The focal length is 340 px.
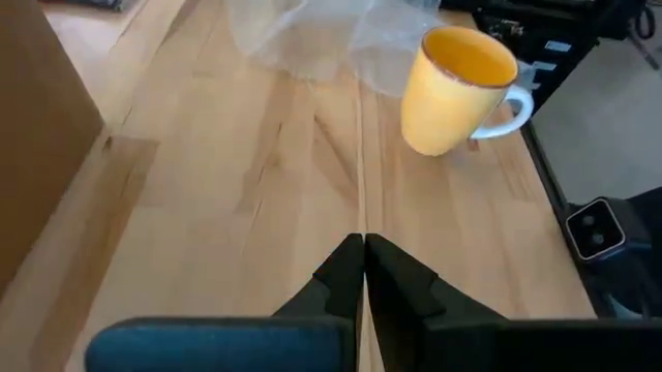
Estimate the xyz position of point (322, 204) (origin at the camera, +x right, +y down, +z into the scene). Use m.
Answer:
(-0.010, 0.013, 0.296)

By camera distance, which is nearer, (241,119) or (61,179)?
(61,179)

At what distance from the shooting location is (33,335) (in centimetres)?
20.6

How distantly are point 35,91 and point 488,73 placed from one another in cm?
35.3

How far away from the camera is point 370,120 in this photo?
368mm

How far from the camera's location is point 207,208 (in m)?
0.28

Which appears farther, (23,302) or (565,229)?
(565,229)

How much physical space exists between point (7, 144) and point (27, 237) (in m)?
0.07

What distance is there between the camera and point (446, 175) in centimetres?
34.0

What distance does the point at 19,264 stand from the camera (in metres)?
0.22

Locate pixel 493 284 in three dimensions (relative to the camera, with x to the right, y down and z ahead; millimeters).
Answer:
(134, 80, 279)

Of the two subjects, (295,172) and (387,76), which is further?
(387,76)

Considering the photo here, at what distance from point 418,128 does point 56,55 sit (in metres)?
0.29

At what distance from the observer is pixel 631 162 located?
5.122 feet

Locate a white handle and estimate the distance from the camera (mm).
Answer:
(527, 105), 308 mm

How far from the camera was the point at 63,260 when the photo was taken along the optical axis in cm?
23.3

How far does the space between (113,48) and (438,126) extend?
14.11 inches

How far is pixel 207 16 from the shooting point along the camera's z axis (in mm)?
426
